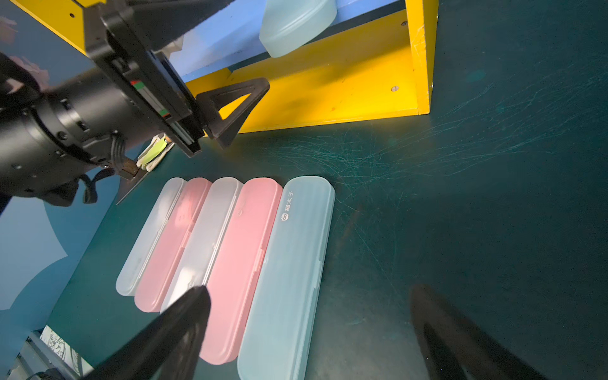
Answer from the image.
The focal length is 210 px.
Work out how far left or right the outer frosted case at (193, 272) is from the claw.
Left: 17.4 centimeters
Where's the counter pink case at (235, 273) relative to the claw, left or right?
Left
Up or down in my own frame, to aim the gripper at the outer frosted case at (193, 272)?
Down
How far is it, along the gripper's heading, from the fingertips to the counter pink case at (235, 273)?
13.7 centimeters
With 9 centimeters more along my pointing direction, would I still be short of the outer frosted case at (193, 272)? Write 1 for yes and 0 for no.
1
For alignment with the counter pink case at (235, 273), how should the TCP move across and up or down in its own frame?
Left: 9.8 centimeters, down: 14.4 centimeters
